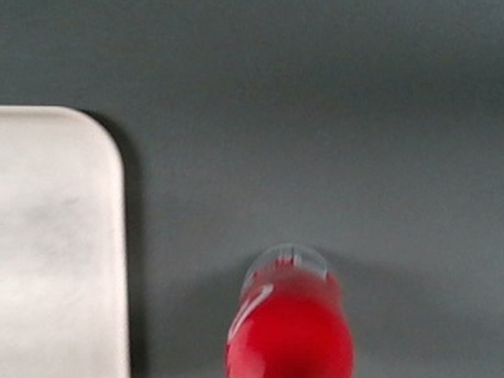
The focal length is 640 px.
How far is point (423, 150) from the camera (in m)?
0.340
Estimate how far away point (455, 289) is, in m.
0.357
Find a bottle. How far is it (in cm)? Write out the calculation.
Pixel: (290, 350)
Edge pixels: (226, 371), (350, 371)
Apparent size = 350 - 226 = 124 px
True size ≈ 4.6 cm
Depth = focal length × true size / apparent size = 640 × 4.6 / 124 = 23.7 cm
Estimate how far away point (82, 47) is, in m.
0.327
